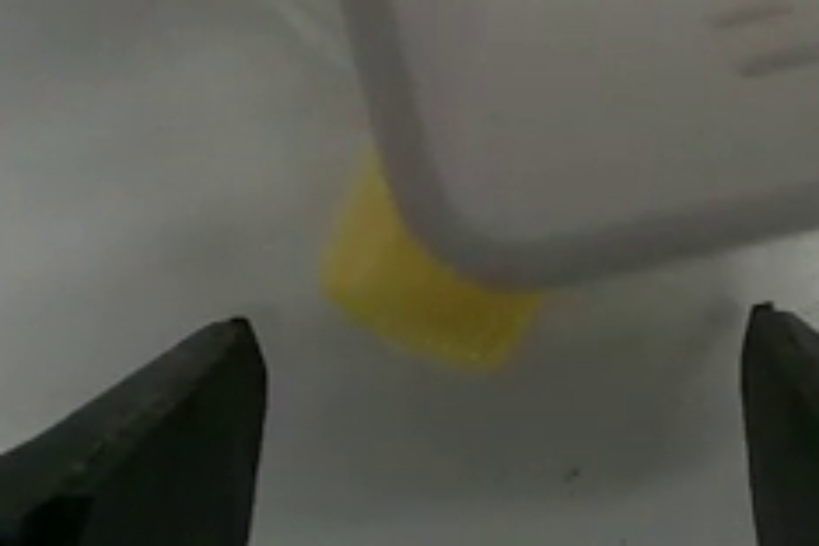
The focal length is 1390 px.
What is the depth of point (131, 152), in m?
0.16
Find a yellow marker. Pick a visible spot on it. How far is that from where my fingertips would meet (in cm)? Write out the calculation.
Where the fingertips would meet: pixel (500, 350), depth ≈ 14.9 cm
Yellow marker: pixel (390, 285), depth ≈ 14.8 cm
Ahead = object depth − fingertip depth = 14.8 − 14.9 = -0.1 cm
Right of the fingertips ≈ -1.2 cm
Down from the fingertips ≈ -0.7 cm
Total distance = √(ahead² + right² + down²) = √((-0.1)² + (-1.2)² + (-0.7)²) = 1.4 cm
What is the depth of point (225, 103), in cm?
15.5
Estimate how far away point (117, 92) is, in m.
0.15
